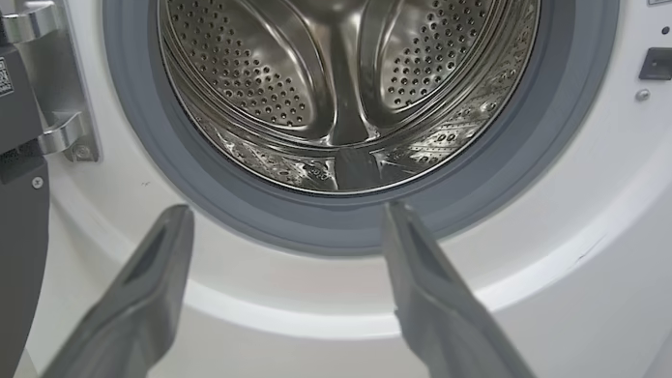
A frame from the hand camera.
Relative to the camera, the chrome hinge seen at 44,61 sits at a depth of 30.9 cm.
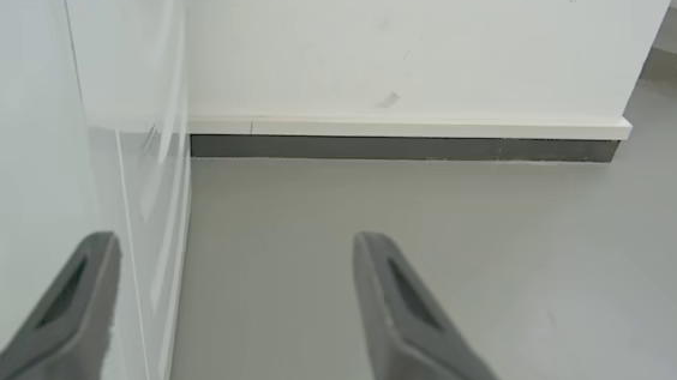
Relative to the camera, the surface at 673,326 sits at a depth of 75.5 cm.
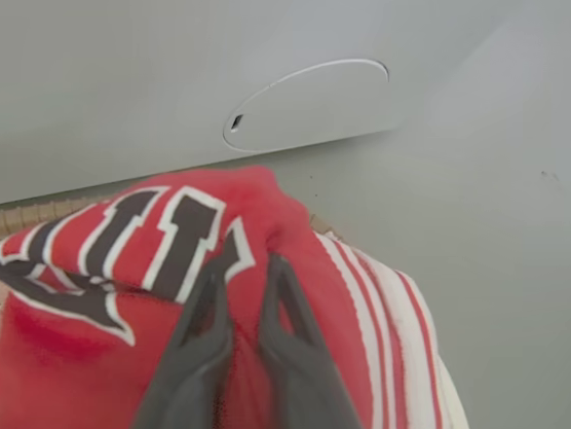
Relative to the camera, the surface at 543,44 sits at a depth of 56.1 cm.
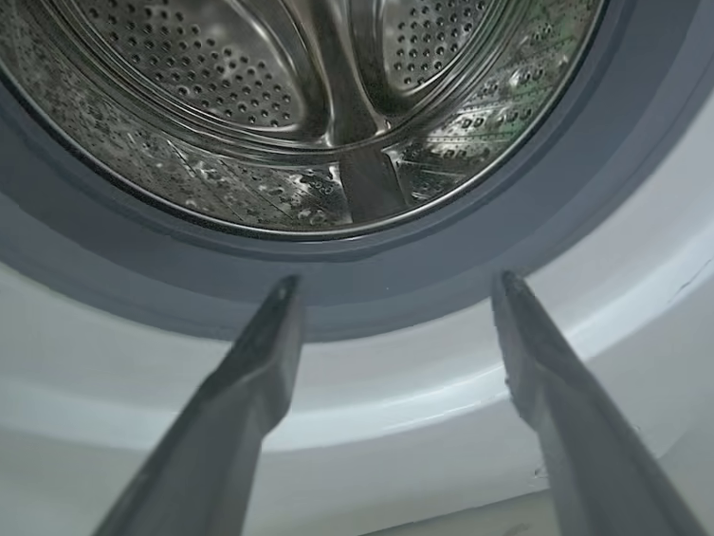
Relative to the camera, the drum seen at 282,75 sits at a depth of 54.8 cm.
